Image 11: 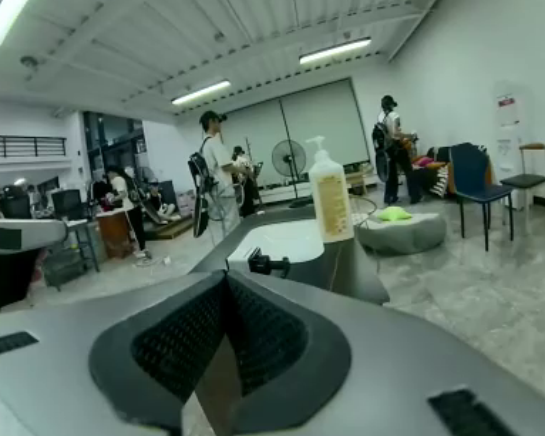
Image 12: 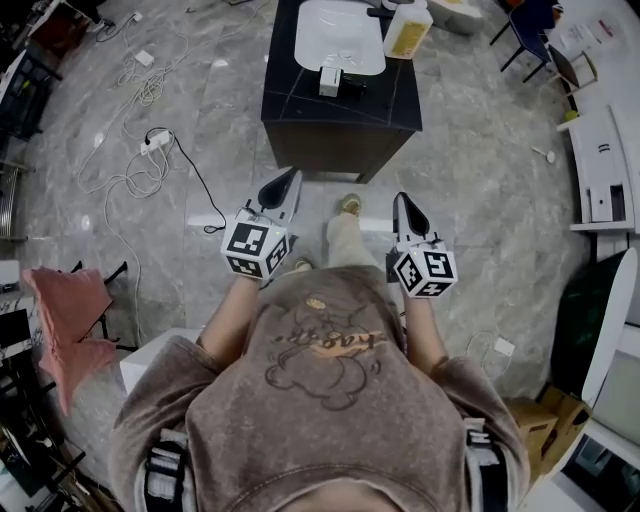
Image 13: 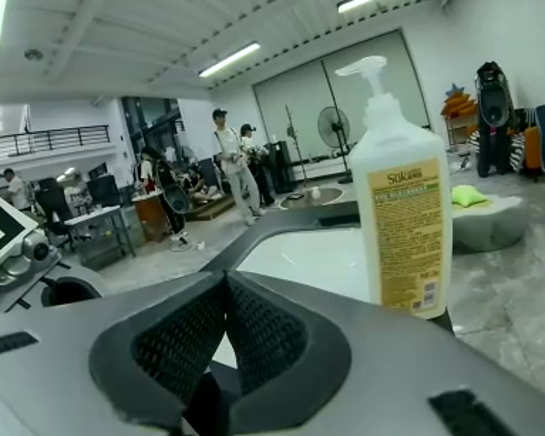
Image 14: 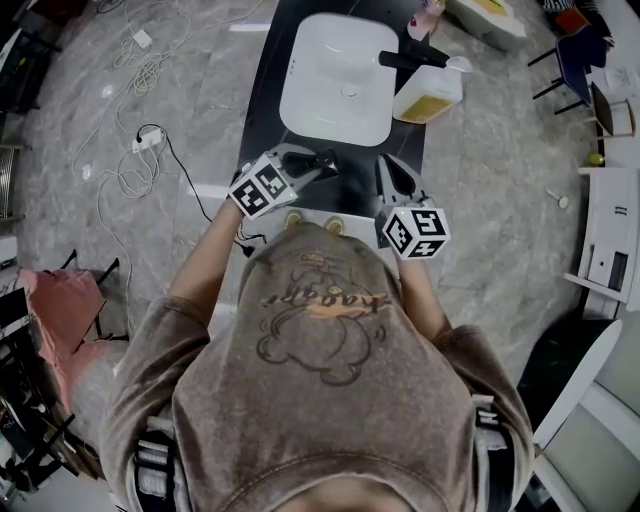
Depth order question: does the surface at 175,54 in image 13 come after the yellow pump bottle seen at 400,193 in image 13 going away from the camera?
Yes.
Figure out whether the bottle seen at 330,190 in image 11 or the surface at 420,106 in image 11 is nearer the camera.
bottle seen at 330,190 in image 11
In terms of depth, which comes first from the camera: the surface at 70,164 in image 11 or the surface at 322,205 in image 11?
surface at 322,205 in image 11
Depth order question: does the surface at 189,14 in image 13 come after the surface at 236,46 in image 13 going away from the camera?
No.
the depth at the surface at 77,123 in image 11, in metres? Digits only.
3.17
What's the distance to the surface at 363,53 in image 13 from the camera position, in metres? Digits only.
3.47
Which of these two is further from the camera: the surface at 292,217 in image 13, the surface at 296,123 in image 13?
surface at 296,123 in image 13
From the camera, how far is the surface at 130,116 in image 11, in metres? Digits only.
3.41
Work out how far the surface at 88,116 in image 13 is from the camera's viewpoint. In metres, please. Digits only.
3.13
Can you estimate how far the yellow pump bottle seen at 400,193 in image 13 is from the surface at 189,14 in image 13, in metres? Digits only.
3.20
